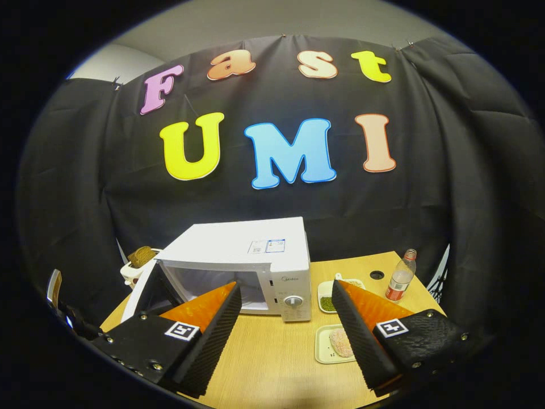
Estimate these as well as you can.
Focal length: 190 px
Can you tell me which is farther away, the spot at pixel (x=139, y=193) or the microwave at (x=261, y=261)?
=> the spot at pixel (x=139, y=193)
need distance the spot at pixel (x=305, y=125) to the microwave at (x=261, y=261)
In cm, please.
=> 58.9 cm
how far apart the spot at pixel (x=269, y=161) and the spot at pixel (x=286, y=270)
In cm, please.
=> 50.0 cm
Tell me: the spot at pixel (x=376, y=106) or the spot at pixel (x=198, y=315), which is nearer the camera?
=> the spot at pixel (x=198, y=315)
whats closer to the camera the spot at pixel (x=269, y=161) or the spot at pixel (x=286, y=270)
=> the spot at pixel (x=286, y=270)
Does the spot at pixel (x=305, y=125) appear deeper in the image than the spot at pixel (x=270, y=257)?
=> yes
